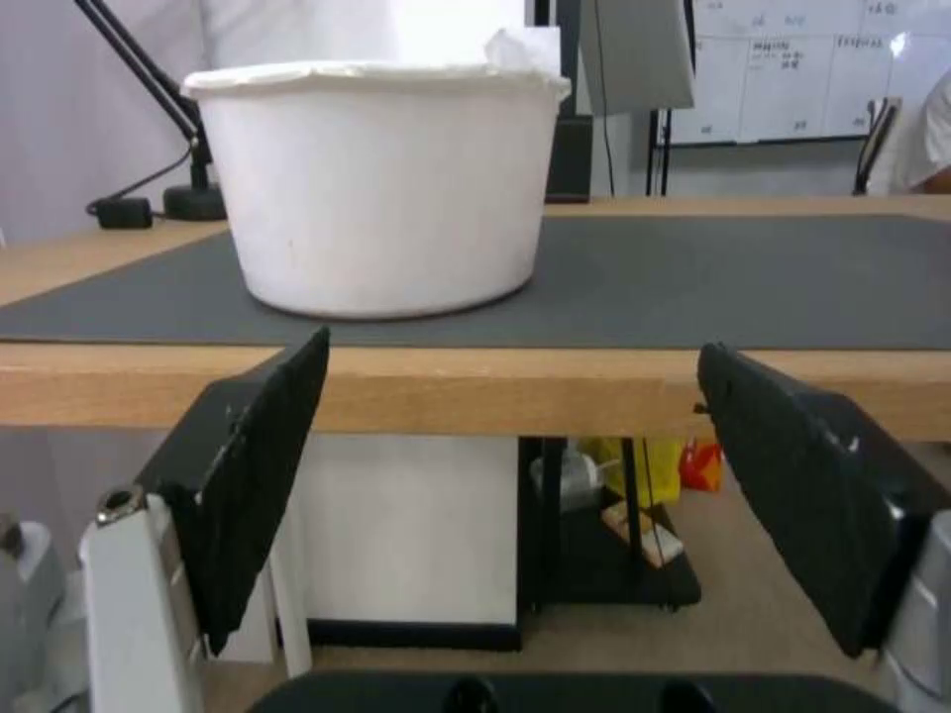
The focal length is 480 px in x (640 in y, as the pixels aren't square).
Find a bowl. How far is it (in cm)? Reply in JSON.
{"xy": [382, 189], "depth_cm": 25.0}
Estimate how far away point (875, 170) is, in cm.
194.4
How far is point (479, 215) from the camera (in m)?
0.281
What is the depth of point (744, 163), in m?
2.867
